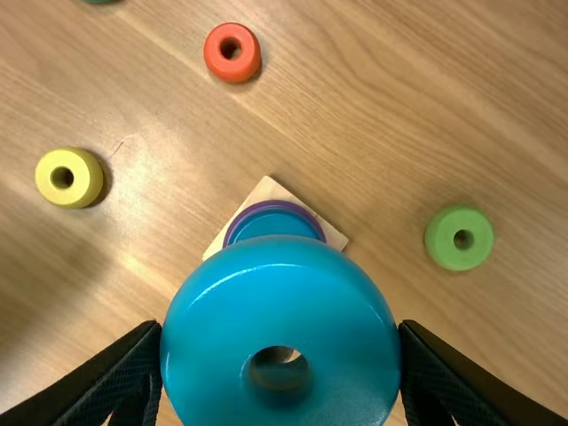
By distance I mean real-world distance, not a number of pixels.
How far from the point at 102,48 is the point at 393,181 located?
0.261 m

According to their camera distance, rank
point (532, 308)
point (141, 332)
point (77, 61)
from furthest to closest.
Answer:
1. point (532, 308)
2. point (77, 61)
3. point (141, 332)

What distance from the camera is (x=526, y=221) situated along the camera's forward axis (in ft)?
0.959

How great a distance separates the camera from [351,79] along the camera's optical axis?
0.280 meters

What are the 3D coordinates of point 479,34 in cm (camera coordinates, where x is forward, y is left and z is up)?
(27.9, -16.5, 14.8)

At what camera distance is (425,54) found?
0.280m

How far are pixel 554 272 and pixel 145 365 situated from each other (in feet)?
1.136

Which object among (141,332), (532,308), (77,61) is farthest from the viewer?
(532,308)

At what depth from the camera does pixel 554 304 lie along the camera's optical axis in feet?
0.981

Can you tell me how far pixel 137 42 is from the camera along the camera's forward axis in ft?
0.903

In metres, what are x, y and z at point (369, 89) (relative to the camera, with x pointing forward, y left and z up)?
(0.281, -0.075, 0.103)

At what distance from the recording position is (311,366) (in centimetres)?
8.6

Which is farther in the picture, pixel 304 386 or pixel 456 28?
pixel 456 28

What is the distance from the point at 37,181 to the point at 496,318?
396mm

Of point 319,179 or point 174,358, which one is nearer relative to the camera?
point 174,358

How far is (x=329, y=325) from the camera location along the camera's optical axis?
0.084 meters

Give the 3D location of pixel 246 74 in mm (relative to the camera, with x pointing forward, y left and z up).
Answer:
(264, 25, 108)

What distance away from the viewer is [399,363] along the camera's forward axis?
86 millimetres

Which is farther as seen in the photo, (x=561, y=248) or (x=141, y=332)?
(x=561, y=248)

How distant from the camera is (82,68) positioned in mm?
276

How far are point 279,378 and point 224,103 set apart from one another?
23.2 centimetres

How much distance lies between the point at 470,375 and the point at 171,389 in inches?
2.68

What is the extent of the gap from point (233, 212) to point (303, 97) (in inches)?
4.36
